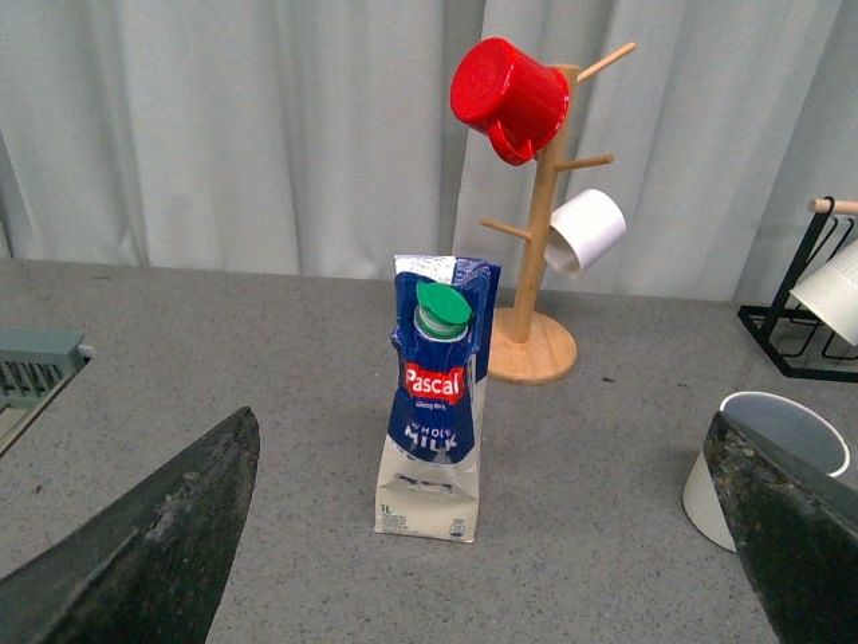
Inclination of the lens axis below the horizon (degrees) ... 33 degrees
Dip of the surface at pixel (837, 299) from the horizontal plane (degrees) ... 73 degrees
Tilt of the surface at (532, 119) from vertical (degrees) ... 10 degrees
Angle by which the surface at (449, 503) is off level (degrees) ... 80 degrees
